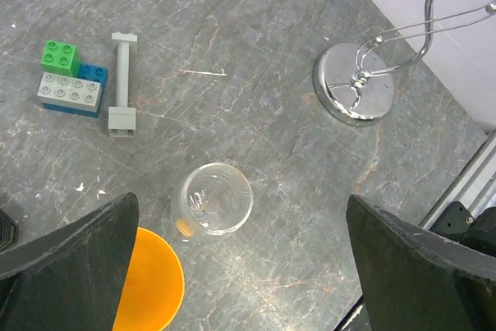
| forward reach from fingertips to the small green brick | 26.1 centimeters |
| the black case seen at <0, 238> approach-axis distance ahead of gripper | 8.1 centimeters |
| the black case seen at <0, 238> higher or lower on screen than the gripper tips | lower |
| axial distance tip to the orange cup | 3.9 centimeters |
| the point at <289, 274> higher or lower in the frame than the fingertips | lower |
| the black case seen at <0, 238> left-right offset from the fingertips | left 24.2 centimeters |
